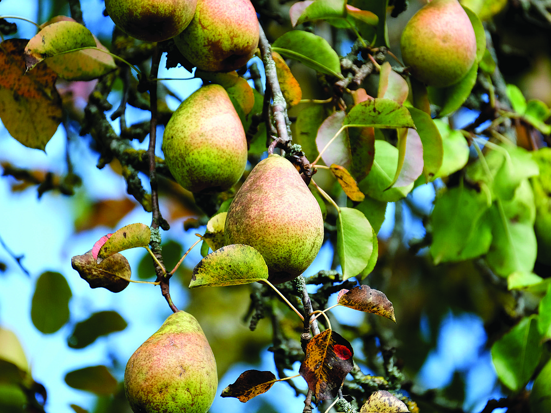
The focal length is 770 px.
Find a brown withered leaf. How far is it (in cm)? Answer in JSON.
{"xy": [326, 364], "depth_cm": 45.7}
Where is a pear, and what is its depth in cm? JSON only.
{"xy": [277, 218], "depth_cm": 46.6}
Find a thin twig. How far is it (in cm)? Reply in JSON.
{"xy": [153, 186], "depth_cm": 57.0}
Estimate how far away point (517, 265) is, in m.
0.826
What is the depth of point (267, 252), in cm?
46.7
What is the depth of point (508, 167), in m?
0.827
